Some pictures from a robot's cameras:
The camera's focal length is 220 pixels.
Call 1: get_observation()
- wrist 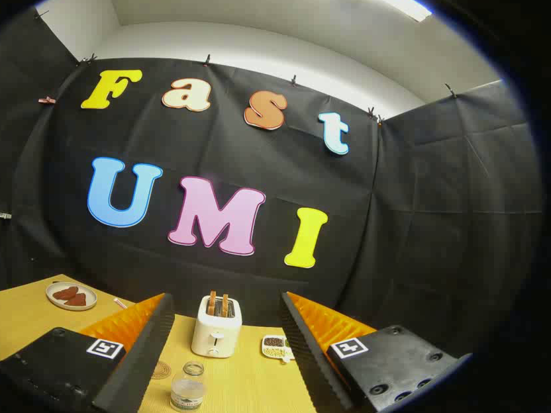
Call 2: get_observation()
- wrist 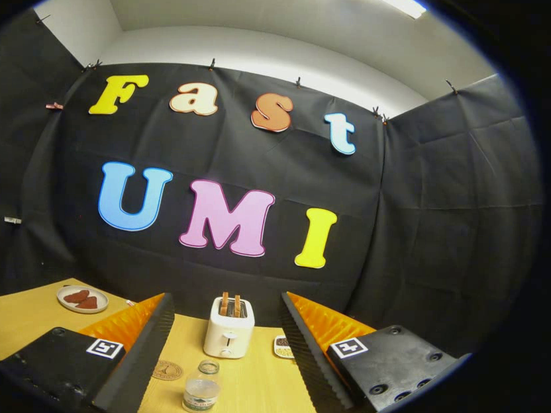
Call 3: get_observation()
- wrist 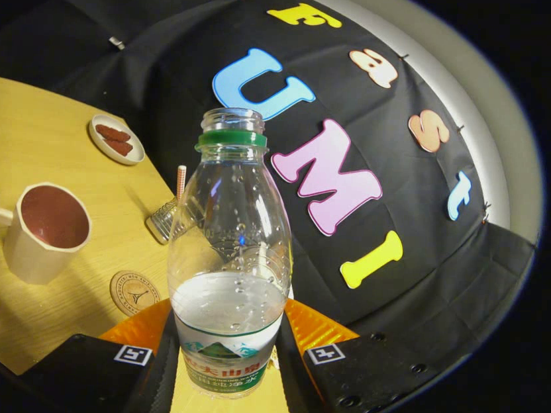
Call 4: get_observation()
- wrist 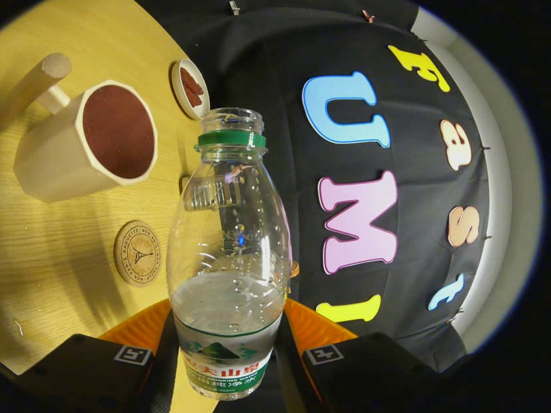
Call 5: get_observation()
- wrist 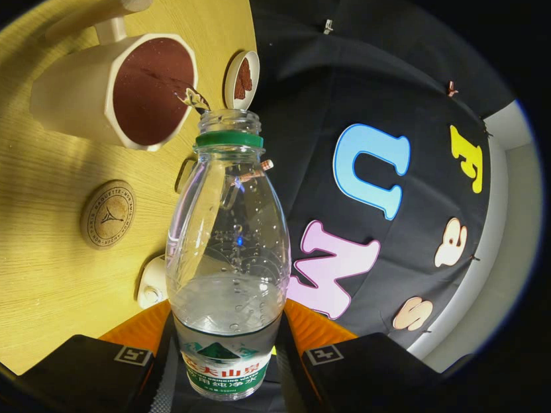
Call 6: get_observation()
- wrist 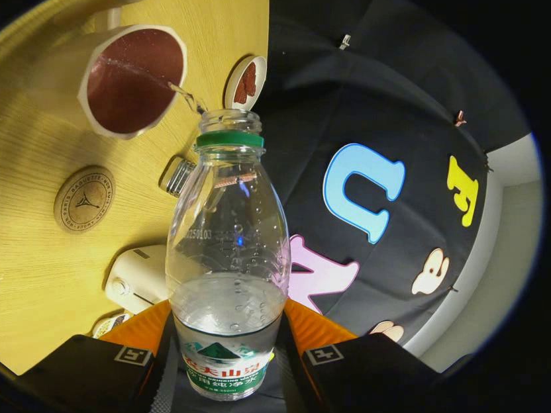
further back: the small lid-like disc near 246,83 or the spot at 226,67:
the small lid-like disc near 246,83
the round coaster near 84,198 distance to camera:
17.2 cm
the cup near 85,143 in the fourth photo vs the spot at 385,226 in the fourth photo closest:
the cup near 85,143 in the fourth photo
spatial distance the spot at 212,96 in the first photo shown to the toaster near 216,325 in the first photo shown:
101.5 cm
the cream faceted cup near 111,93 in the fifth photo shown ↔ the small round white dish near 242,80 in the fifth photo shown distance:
52.5 cm
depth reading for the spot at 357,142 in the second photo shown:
103.4 cm
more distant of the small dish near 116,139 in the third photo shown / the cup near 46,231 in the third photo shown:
the small dish
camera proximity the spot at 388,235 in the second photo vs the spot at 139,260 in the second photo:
the spot at 139,260 in the second photo
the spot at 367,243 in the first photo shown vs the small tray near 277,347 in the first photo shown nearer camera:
the small tray near 277,347 in the first photo shown
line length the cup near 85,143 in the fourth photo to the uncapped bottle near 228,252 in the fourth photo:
9.1 cm
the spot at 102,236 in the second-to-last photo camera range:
18.4 cm
